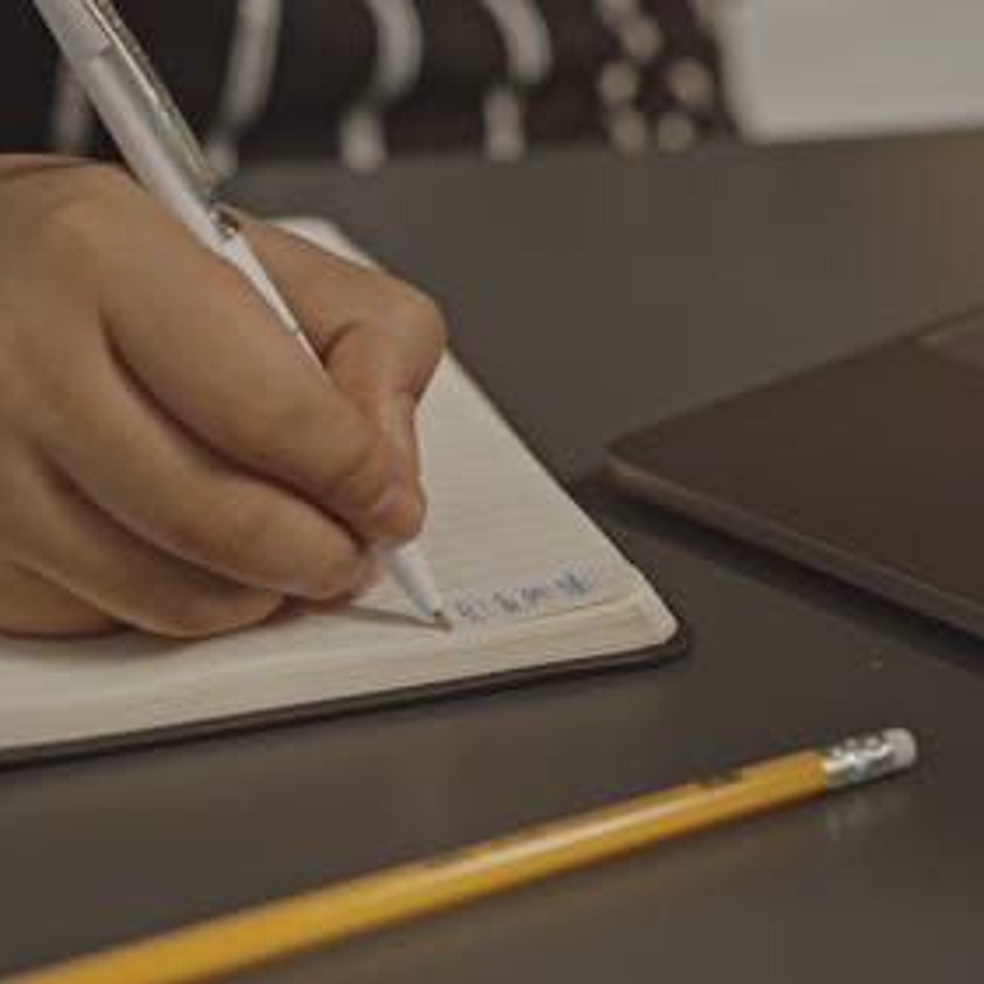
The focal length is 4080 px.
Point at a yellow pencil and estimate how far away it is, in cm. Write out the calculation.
Pixel: (481, 870)
Endpoints: (5, 982), (915, 744)
Apparent size = √((915 − 5)² + (982 − 744)²) = 941 px
Actual size ≈ 13.5 cm
Distance = focal length × actual size / apparent size = 4080 × 13.5 / 941 = 58.5 cm
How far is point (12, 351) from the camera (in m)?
0.611
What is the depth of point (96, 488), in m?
0.614
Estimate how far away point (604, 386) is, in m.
0.760
